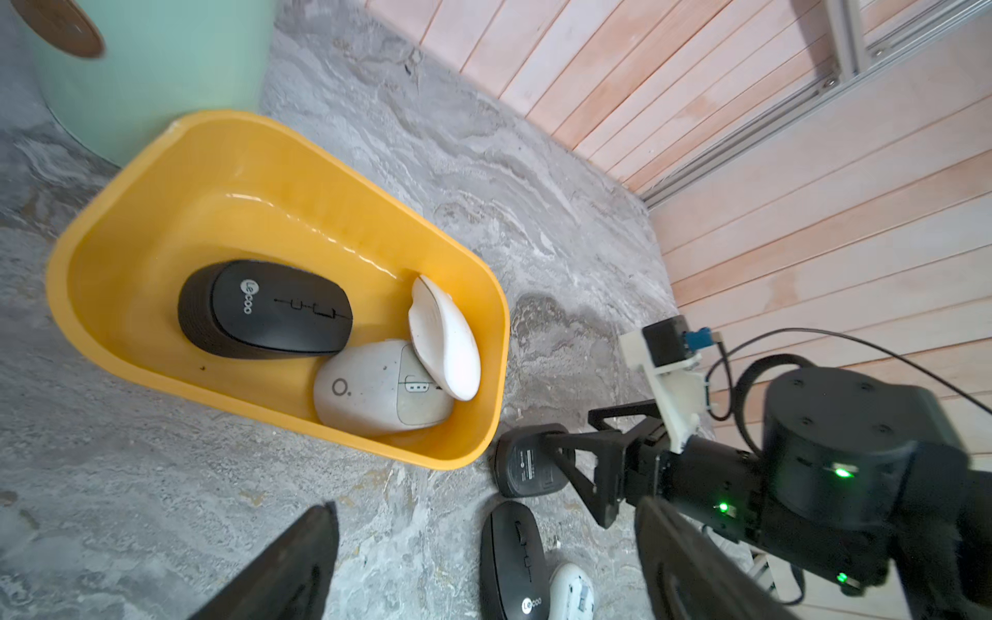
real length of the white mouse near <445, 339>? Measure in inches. 3.9 in
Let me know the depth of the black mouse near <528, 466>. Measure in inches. 12.2 in
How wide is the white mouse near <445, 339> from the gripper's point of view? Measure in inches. 1.8 in
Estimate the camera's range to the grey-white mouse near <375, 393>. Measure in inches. 9.2 in
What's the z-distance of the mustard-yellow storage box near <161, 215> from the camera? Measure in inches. 7.9 in
